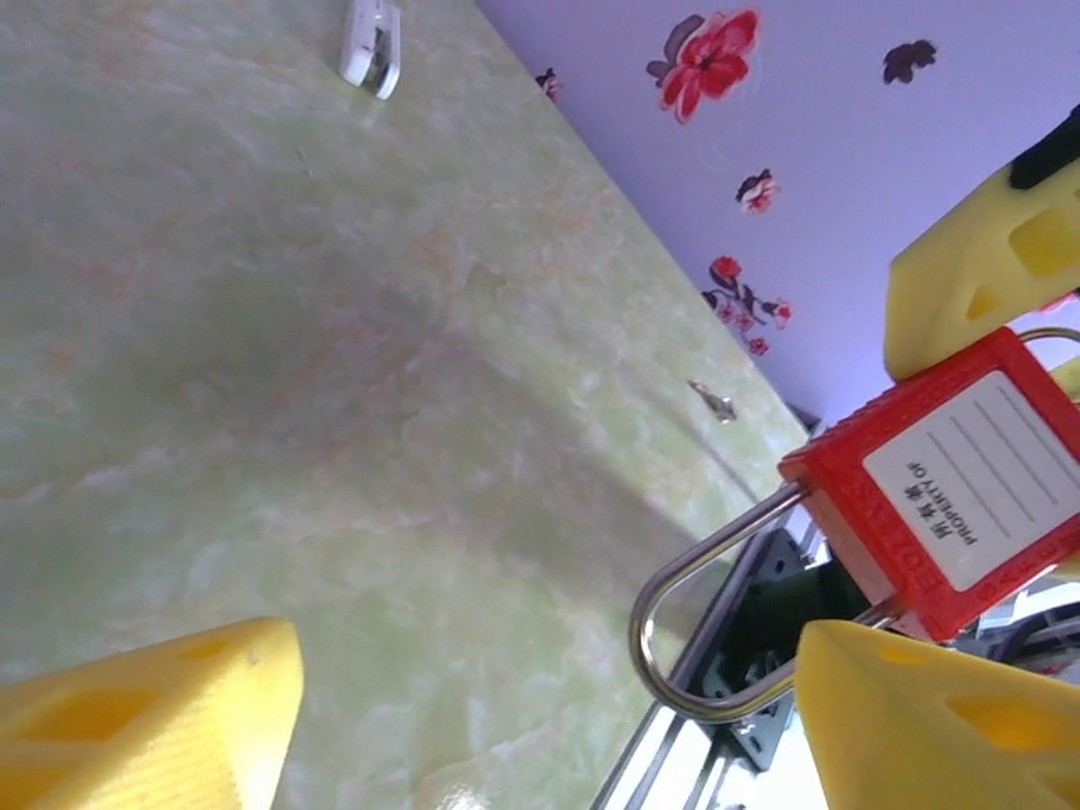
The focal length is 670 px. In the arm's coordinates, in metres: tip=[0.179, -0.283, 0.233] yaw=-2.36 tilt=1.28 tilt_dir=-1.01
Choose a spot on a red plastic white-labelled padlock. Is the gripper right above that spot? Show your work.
Red plastic white-labelled padlock: at (954, 490)
Going straight down, the gripper lands at: (182, 807)
Error right in the image ≈ 0.058 m
Error up in the image ≈ 0.023 m
Image right, in the arm's axes = (cos(yaw), sin(yaw)) = (cos(-2.36), sin(-2.36)) = (-0.710, -0.704)
Image up, in the arm's axes = (-sin(yaw), cos(yaw)) = (0.704, -0.710)
Move = error right · image right + error up · image up = 0.058 · (-0.710, -0.704) + 0.023 · (0.704, -0.710) = (-0.025, -0.057) m
New position = tip + move = (0.179, -0.283) + (-0.025, -0.057) = (0.154, -0.340) m
Length of the move = √((-0.025)² + (-0.057)²) = 0.062 m
Lined up (within 0.02 m)? 0.062 ≥ 0.02, so no
